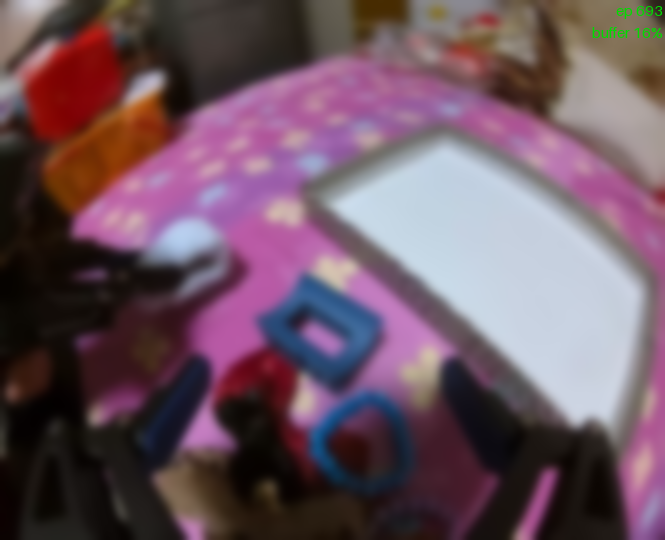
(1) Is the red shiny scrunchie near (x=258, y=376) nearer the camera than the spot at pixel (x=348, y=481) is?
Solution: No.
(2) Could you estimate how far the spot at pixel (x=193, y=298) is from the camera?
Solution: 8.6 in.
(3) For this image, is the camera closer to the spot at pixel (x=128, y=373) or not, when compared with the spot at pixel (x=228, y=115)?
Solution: Yes.
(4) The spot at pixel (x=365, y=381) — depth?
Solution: 6.6 in.
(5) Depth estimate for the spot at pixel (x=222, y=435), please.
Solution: 5.8 in.
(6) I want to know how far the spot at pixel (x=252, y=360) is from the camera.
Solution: 6.7 in.
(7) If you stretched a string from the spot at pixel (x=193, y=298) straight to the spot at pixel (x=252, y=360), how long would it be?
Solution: 3.5 in.
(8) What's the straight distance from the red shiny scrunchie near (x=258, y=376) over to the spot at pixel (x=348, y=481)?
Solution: 3.3 in.
